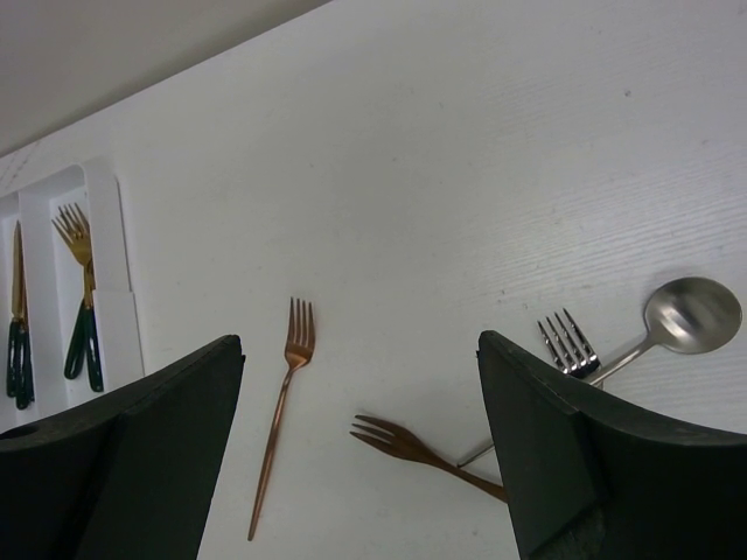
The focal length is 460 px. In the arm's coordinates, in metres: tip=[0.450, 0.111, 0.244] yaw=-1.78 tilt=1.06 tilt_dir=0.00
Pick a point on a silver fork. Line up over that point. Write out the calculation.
Silver fork: at (579, 362)
Where the gripper would land: (468, 348)
Error right in the picture: about 0.077 m
Error up in the picture: about -0.010 m
Picture right, in the arm's axes = (cos(yaw), sin(yaw)) = (cos(-1.78), sin(-1.78)) = (-0.208, -0.978)
Picture up, in the arm's axes = (-sin(yaw), cos(yaw)) = (0.978, -0.208)
Move = error right * picture right + error up * picture up = 0.077 * (-0.208, -0.978) + (-0.010) * (0.978, -0.208) = (-0.026, -0.073) m
Goal = tip + move = (0.450, 0.111) + (-0.026, -0.073) = (0.424, 0.038) m
Distance to move = sqrt((-0.026)^2 + (-0.073)^2) = 0.077 m
Lined up already (within 0.02 m)? 0.077 >= 0.02, so no
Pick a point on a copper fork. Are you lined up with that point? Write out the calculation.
Copper fork: at (301, 333)
Where the gripper would land: (468, 348)
Error right in the picture: about -0.139 m
Error up in the picture: about 0.014 m
Picture right, in the arm's axes = (cos(yaw), sin(yaw)) = (cos(-1.78), sin(-1.78)) = (-0.208, -0.978)
Picture up, in the arm's axes = (-sin(yaw), cos(yaw)) = (0.978, -0.208)
Move = error right * picture right + error up * picture up = -0.139 * (-0.208, -0.978) + 0.014 * (0.978, -0.208) = (0.043, 0.133) m
Goal = tip + move = (0.450, 0.111) + (0.043, 0.133) = (0.493, 0.244) m
Distance to move = sqrt(0.043^2 + 0.133^2) = 0.140 m
Lined up (within 0.02 m)? 0.140 >= 0.02, so no
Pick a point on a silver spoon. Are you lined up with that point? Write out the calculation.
Silver spoon: at (693, 314)
Where the gripper would land: (468, 348)
Error right in the picture: about 0.143 m
Error up in the picture: about 0.018 m
Picture right, in the arm's axes = (cos(yaw), sin(yaw)) = (cos(-1.78), sin(-1.78)) = (-0.208, -0.978)
Picture up, in the arm's axes = (-sin(yaw), cos(yaw)) = (0.978, -0.208)
Move = error right * picture right + error up * picture up = 0.143 * (-0.208, -0.978) + 0.018 * (0.978, -0.208) = (-0.012, -0.144) m
Goal = tip + move = (0.450, 0.111) + (-0.012, -0.144) = (0.438, -0.033) m
Distance to move = sqrt((-0.012)^2 + (-0.144)^2) = 0.144 m
Lined up (within 0.02 m)? 0.144 >= 0.02, so no
